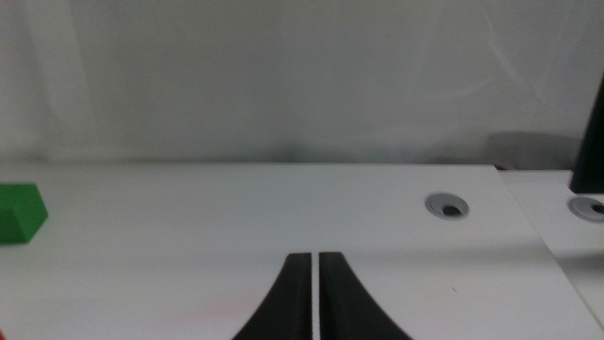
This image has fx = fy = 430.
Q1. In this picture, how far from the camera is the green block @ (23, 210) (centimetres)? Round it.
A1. 50

